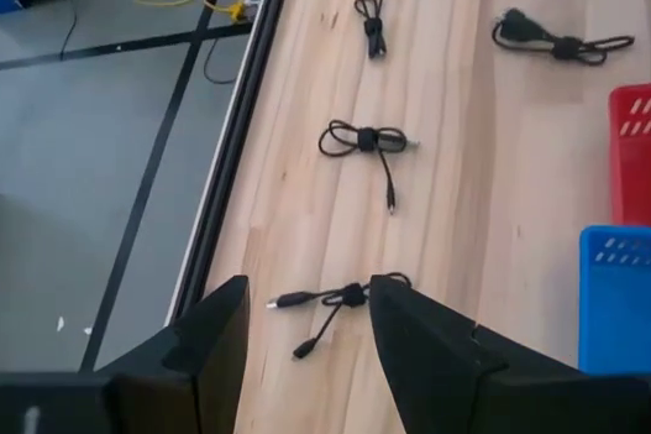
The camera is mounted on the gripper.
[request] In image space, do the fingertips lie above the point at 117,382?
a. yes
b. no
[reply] a. yes
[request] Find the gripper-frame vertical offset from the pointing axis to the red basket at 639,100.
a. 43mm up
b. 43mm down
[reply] a. 43mm up
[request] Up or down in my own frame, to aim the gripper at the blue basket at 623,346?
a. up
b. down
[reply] b. down
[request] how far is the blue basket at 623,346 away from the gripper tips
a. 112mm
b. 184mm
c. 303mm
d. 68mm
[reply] c. 303mm
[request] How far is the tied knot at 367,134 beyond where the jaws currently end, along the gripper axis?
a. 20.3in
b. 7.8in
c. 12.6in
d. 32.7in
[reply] c. 12.6in
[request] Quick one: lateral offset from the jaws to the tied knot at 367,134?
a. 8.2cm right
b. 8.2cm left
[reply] a. 8.2cm right
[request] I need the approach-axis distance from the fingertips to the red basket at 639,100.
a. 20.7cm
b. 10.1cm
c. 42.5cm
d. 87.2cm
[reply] a. 20.7cm
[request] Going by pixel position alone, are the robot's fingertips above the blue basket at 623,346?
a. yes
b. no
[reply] a. yes
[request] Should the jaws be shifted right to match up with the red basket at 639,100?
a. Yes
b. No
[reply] a. Yes
